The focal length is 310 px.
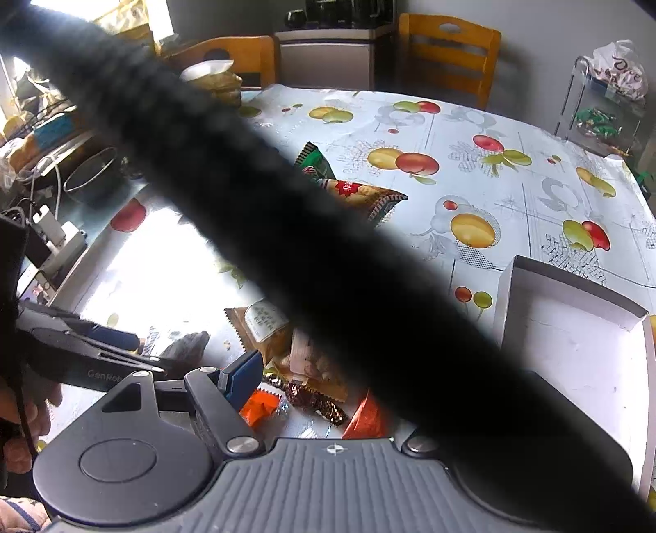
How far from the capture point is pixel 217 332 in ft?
0.87

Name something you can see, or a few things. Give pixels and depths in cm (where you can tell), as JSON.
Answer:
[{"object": "white box", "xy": [574, 328], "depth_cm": 23.1}, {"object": "black strap", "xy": [287, 230]}]

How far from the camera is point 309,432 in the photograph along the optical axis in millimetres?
211

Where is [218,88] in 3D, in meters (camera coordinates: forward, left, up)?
(0.495, 0.236, 0.391)

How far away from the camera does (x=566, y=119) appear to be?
2.997ft

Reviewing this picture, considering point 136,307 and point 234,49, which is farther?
point 234,49

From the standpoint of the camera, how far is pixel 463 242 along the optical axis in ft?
1.01

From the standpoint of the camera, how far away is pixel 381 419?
0.676 feet

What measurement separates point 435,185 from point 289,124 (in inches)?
11.44

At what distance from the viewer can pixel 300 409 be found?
22.0 centimetres

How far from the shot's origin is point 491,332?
0.793 feet

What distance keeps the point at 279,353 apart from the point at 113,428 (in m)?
0.18

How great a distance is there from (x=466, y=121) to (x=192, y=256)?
0.51 metres

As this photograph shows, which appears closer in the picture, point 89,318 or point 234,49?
point 89,318

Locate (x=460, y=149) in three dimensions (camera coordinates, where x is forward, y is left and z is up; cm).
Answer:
(41.7, -19.5, 20.7)

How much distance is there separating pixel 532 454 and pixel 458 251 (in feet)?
0.91

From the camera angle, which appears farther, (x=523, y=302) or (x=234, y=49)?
(x=234, y=49)

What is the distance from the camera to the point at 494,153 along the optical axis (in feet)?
1.34
